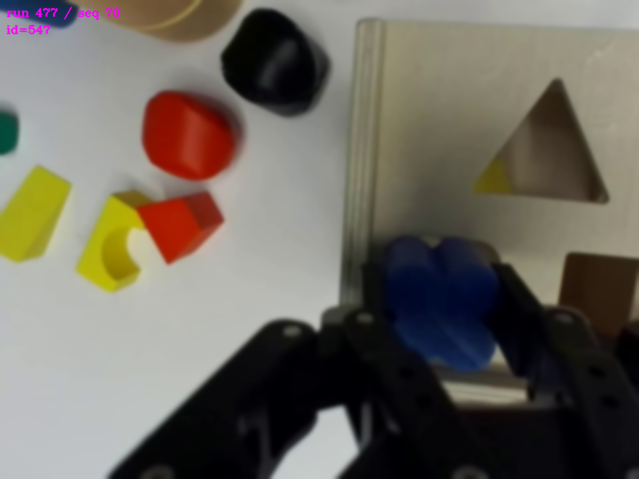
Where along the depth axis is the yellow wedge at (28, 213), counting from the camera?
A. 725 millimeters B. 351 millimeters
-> B. 351 millimeters
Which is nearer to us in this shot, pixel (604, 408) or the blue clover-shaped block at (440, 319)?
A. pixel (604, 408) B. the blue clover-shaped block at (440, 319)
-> A. pixel (604, 408)
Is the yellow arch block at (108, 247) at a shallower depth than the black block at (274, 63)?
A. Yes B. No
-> B. No
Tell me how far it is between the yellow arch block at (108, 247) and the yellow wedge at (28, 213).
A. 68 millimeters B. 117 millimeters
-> A. 68 millimeters
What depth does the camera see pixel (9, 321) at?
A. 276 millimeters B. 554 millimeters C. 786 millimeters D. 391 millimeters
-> D. 391 millimeters
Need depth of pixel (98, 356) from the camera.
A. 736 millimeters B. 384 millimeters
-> B. 384 millimeters
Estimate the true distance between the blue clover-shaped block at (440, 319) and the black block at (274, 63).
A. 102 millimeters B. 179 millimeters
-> B. 179 millimeters
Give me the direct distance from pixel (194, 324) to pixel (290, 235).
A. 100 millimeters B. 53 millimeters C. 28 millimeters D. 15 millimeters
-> A. 100 millimeters
